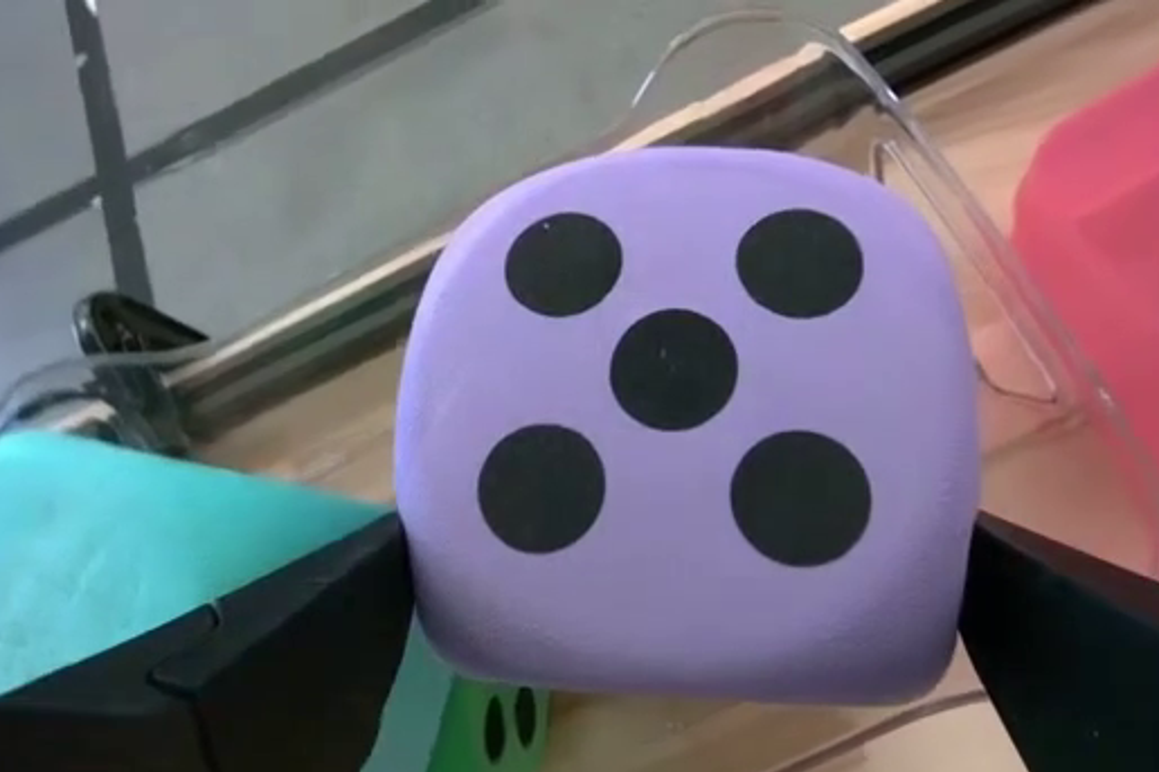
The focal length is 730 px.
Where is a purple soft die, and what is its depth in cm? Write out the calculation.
Position in the image: (689, 395)
Opposite edges: (398, 404), (975, 438)
Size in pixels = √((975 - 398)² + (438 - 404)²) = 578 px
Real size ≈ 7.6 cm
Distance = focal length × real size / size in pixels = 730 × 7.6 / 578 = 9.6 cm
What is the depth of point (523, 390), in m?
0.097
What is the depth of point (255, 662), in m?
0.066
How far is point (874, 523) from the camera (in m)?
0.090
